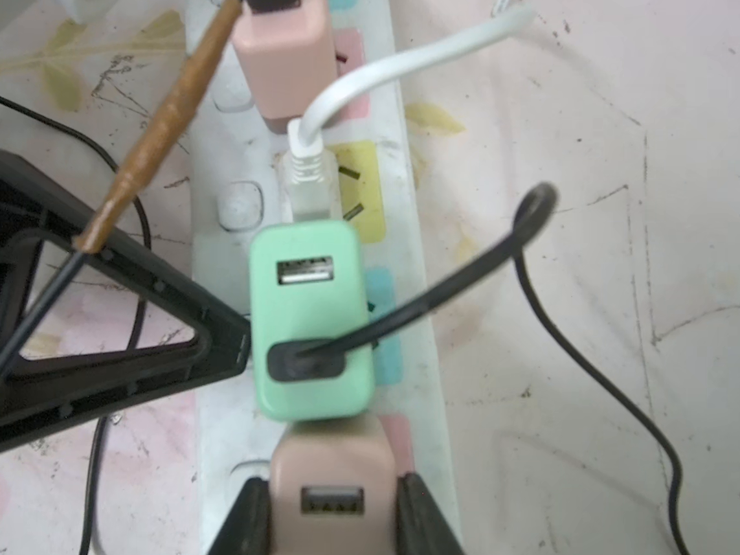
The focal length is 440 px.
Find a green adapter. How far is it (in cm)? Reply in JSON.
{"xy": [305, 272], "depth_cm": 9.0}
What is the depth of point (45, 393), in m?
0.096
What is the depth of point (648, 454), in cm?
15.2
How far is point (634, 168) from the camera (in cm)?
17.3
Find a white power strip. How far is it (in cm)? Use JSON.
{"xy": [237, 151], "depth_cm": 15.5}
